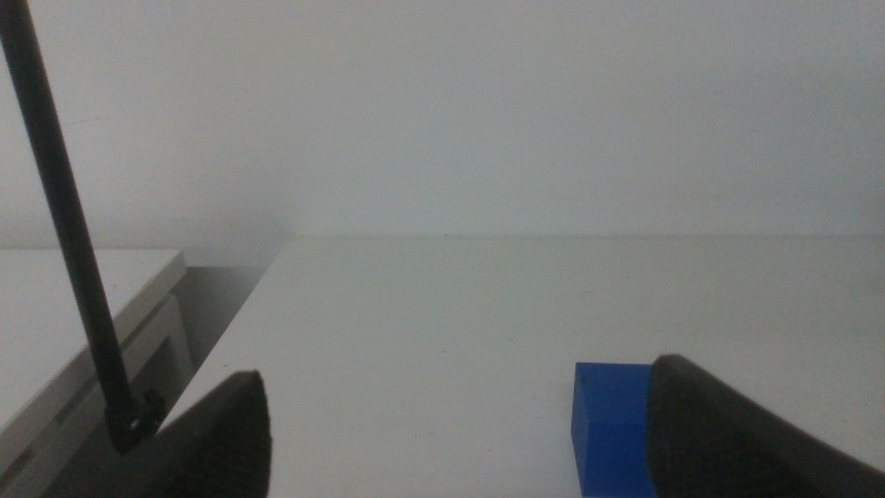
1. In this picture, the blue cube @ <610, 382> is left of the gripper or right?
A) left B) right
B
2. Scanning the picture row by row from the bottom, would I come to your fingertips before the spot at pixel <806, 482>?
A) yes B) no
B
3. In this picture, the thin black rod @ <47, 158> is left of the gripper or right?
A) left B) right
A
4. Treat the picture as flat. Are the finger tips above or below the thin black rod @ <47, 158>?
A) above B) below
B
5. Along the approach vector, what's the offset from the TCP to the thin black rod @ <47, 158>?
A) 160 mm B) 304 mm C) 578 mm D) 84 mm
B
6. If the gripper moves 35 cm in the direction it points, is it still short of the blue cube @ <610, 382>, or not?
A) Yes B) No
B
